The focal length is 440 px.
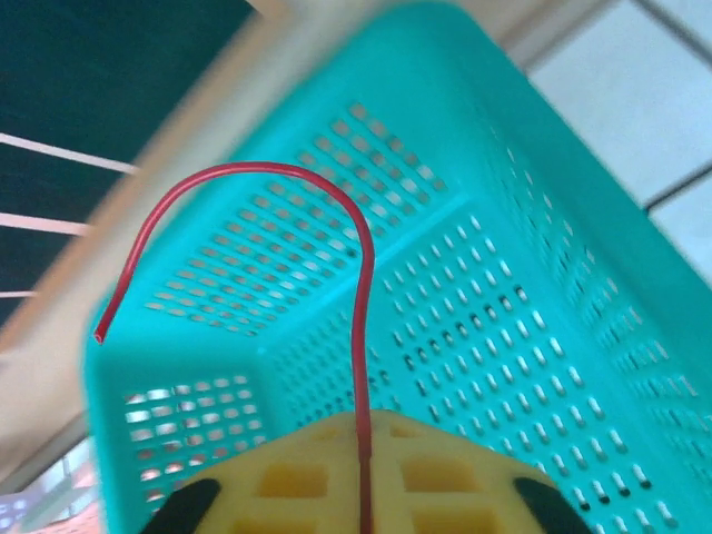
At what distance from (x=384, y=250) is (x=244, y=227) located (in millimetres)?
84

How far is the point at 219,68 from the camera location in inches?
8.24

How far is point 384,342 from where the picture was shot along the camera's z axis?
0.258 metres

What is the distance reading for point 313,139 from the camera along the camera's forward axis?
0.633 ft

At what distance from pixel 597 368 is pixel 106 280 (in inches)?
12.12

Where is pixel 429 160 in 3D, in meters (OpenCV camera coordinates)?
(0.037, -0.056, 0.221)

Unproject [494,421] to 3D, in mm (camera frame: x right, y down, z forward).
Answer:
(70, 75, 220)

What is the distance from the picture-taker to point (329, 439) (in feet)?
0.252

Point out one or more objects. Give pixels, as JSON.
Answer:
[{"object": "thin red cable", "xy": [362, 312]}]

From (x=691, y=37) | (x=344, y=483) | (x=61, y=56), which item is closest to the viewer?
(x=344, y=483)

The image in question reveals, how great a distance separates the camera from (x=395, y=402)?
0.251 m

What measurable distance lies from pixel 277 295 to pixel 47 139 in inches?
5.53

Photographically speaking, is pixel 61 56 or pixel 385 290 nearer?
pixel 61 56

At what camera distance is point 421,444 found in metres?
0.074

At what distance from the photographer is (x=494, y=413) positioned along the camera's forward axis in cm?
21.8

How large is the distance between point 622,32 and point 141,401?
12.59 inches

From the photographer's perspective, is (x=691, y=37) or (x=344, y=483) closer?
(x=344, y=483)

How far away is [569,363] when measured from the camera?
0.202 m
